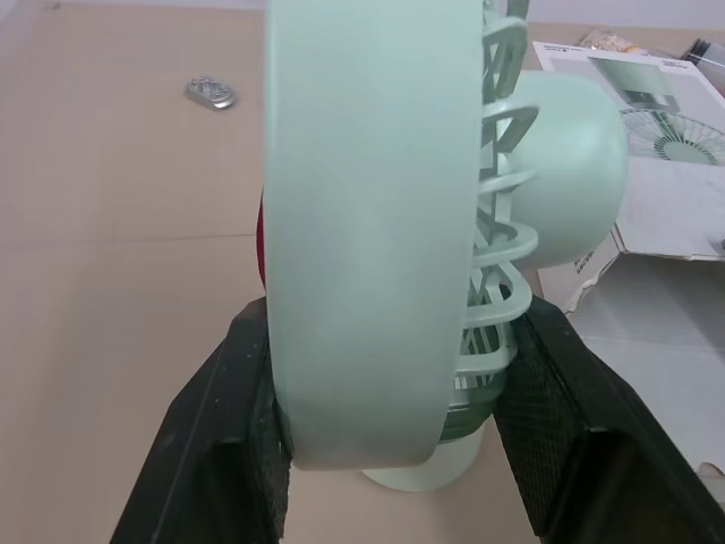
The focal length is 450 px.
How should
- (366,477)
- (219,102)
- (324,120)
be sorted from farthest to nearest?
1. (219,102)
2. (366,477)
3. (324,120)

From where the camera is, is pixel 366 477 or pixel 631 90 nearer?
pixel 366 477

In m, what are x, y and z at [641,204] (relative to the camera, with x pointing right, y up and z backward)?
(0.157, 0.037, -0.249)

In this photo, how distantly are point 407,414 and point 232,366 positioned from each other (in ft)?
0.09

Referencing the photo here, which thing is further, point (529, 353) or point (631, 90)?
point (631, 90)

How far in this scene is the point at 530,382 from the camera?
0.223 ft

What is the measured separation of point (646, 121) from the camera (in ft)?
1.02

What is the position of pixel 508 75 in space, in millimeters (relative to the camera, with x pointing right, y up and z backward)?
(23, 30, -69)

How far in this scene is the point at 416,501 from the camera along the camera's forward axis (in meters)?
0.21

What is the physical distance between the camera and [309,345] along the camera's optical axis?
60 millimetres

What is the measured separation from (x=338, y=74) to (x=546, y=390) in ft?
0.17

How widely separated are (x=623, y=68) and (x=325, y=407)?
418 mm

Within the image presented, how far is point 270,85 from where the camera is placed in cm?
5.8

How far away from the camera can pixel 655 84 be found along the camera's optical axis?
0.35 metres

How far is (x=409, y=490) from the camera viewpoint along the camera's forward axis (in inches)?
8.52

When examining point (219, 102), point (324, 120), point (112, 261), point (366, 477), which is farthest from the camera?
point (219, 102)

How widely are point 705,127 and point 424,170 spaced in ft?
1.20

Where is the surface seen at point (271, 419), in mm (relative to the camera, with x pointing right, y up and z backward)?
(-13, -21, -62)

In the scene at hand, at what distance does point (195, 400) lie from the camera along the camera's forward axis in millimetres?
60

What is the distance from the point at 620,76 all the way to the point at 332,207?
395 mm

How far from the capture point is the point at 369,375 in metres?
0.06

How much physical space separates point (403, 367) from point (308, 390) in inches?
0.54
